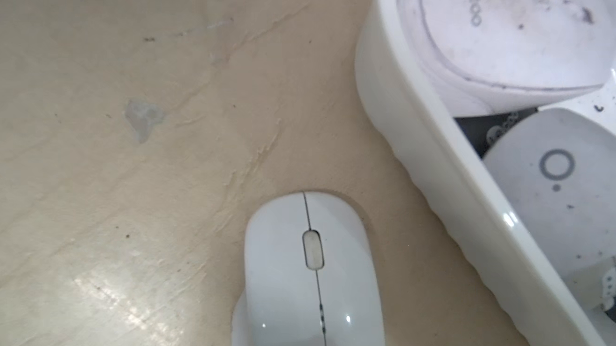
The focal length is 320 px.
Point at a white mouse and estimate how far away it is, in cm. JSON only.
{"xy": [309, 343], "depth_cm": 12.5}
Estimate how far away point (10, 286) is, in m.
0.131
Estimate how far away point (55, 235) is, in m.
0.135
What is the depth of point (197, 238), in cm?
14.7
